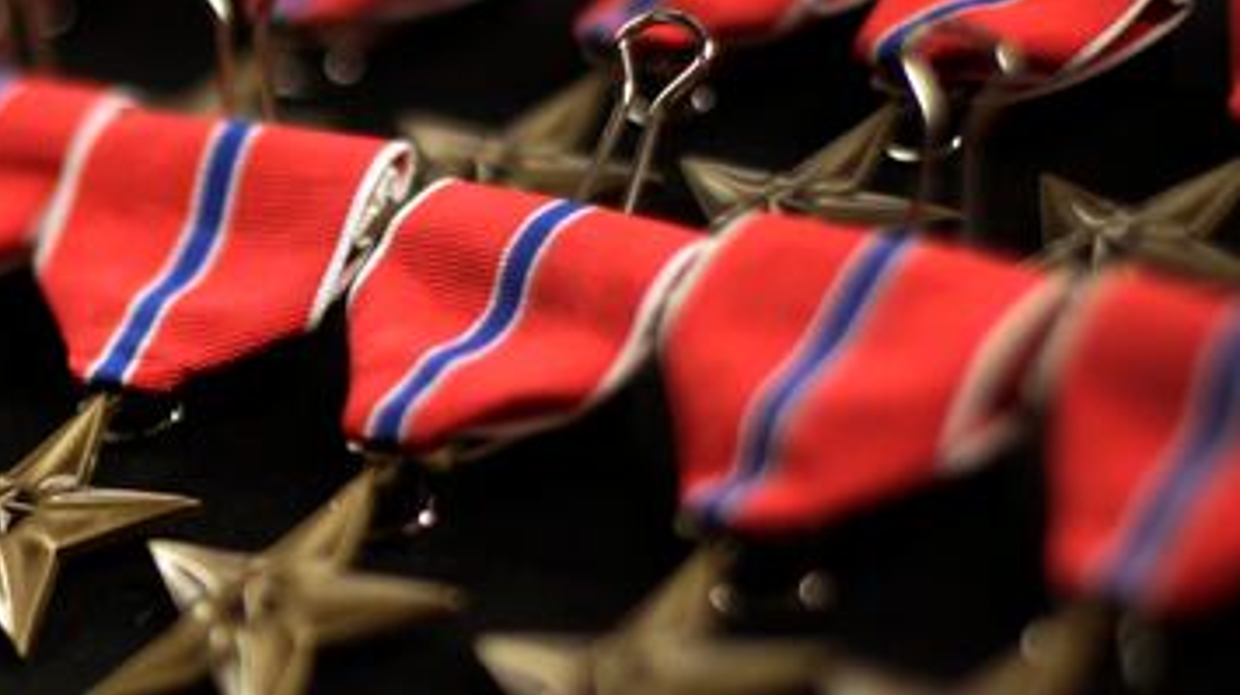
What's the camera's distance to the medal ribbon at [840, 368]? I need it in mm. Somewhere near 353 mm.
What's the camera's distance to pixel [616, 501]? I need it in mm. Somewhere near 372 mm.
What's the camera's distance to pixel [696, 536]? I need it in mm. Somewhere near 361 mm.
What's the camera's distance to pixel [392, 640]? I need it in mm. Somewhere near 367 mm.
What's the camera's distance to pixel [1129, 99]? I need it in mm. Somewhere near 393 mm.
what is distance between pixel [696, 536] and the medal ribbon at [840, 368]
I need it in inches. Somewhere around 0.8 in.
